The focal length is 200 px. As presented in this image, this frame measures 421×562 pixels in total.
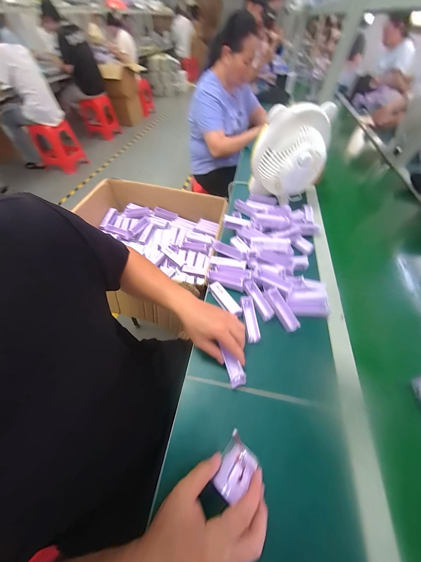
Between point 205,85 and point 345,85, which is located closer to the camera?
point 205,85

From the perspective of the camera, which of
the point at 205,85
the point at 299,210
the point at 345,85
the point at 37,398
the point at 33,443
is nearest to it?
the point at 33,443

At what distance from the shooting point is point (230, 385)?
0.38m

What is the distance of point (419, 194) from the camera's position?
0.78 metres

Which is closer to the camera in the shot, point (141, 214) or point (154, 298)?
point (154, 298)

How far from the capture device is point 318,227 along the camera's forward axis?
24.97 inches

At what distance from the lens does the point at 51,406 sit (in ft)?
1.36

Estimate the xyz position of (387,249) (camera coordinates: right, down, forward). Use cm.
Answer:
(93.1, -16.7, 103.1)

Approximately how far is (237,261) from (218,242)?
0.09 m

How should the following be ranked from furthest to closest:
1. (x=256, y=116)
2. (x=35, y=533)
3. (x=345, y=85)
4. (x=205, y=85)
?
(x=345, y=85), (x=256, y=116), (x=205, y=85), (x=35, y=533)

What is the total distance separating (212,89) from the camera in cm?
98.7

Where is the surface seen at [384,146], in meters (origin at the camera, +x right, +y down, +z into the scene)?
(1.007, -0.775, 1.128)

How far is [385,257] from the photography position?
1048 mm

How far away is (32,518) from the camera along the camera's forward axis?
26.6 cm

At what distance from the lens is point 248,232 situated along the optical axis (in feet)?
1.89

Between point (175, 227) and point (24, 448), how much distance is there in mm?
734

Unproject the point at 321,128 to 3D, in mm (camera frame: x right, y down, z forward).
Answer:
(342, -467, 601)

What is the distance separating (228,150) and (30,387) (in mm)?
1248

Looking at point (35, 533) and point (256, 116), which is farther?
point (256, 116)

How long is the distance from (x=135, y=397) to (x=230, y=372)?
11.80 inches

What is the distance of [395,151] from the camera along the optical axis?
3.466 feet

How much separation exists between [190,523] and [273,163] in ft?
2.57

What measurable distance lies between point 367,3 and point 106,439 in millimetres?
1464
